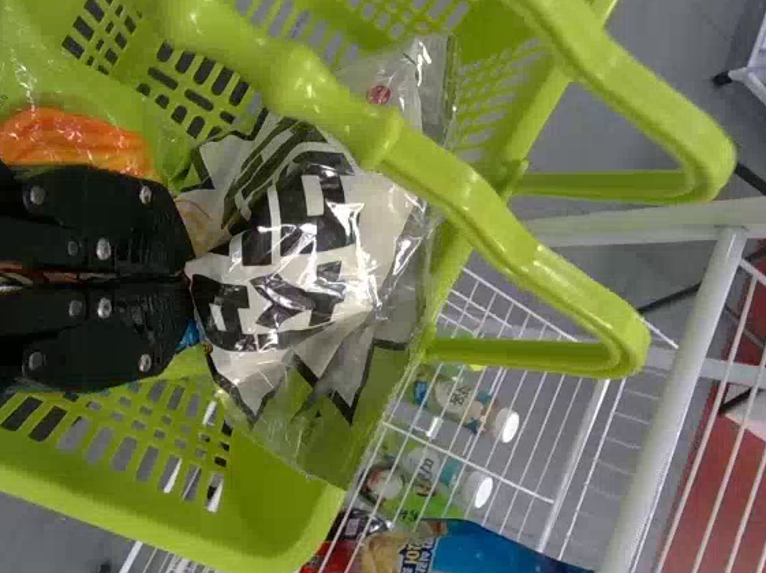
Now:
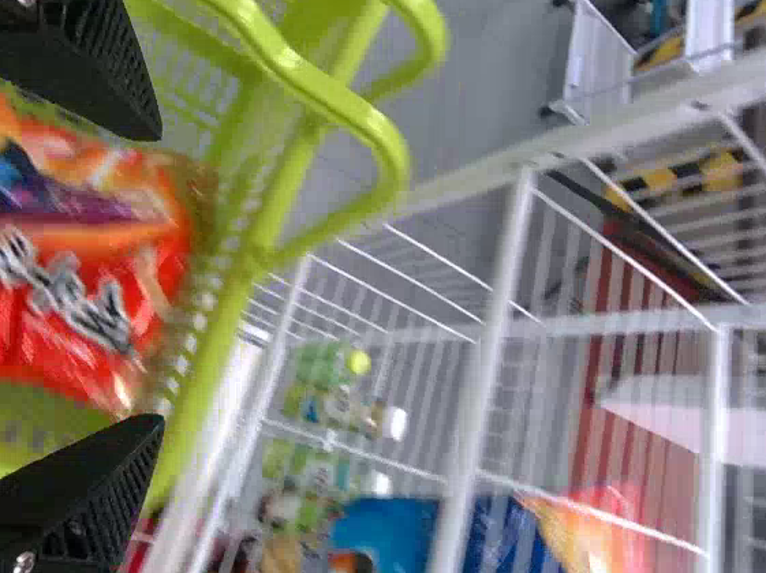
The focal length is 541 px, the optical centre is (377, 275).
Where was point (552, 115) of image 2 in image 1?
[729, 84]
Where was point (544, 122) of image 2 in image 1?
[718, 91]
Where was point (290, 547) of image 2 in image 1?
[391, 551]
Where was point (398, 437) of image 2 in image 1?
[508, 441]
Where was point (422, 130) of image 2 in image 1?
[573, 95]
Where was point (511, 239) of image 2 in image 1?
[699, 320]
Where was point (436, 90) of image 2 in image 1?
hidden
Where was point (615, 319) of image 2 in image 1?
out of view
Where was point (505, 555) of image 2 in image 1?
out of view
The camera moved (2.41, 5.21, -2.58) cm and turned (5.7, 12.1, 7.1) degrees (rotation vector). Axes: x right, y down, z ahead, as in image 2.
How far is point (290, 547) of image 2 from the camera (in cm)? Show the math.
Same point in image 1: (391, 551)
Lens distortion: small
Corrected for the turn = (391, 551) rotated by (-5.7, -12.1, -7.1) degrees = (314, 629)
Disparity in y = 629 - 547 = 82 px
Pixels from centre = 629 - 275 = 354 px
Depth = (focal length * move down - pixels from centre * move ahead) / disparity = (541 * 5.21 - 354 * (-2.58)) / 82 = (2818.61 - (-913.32)) / 82 = 3731.93 / 82 = 45.5 cm
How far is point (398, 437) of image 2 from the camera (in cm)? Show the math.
Same point in image 1: (508, 441)
Lens distortion: small
Corrected for the turn = (508, 441) rotated by (-5.7, -12.1, -7.1) degrees = (417, 485)
Disparity in y = 485 - 437 = 48 px
Pixels from centre = 485 - 275 = 210 px
Depth = (focal length * move down - pixels from centre * move ahead) / disparity = (541 * 5.21 - 210 * (-2.58)) / 48 = (2818.61 - (-541.8)) / 48 = 3360.41 / 48 = 70.0 cm
